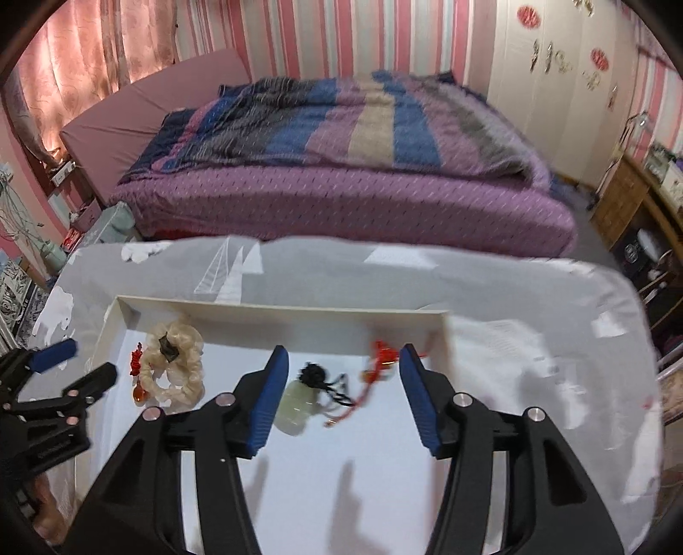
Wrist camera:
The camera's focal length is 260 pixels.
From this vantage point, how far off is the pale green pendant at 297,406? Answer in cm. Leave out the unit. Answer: 17.9
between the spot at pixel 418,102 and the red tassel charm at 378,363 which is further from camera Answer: spot at pixel 418,102
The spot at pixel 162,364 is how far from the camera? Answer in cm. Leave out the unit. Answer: 18.3
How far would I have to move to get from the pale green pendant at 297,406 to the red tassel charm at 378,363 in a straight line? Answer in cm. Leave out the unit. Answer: 6.9
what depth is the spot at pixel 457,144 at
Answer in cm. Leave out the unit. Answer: 83.7
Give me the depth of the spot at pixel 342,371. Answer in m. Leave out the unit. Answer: 0.200
